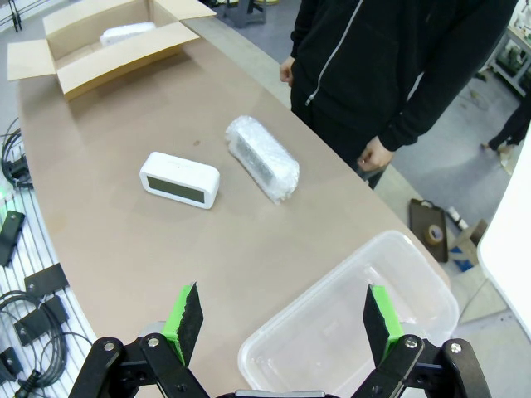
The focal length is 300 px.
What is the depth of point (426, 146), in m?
2.088
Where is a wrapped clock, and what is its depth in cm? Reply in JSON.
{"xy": [261, 157], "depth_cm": 52.9}
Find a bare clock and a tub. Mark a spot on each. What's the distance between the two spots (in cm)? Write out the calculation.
Bare clock: at (180, 180), depth ≈ 48.7 cm
Tub: at (348, 332), depth ≈ 47.2 cm
Gap across the image ≈ 38.5 cm
Depth gap = 48.7 - 47.2 = 1.5 cm
Total distance = √(gap across the image² + depth gap²) = √(38.5² + 1.5²) = 38.5 cm
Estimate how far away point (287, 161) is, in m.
0.525
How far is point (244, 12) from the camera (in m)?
2.303
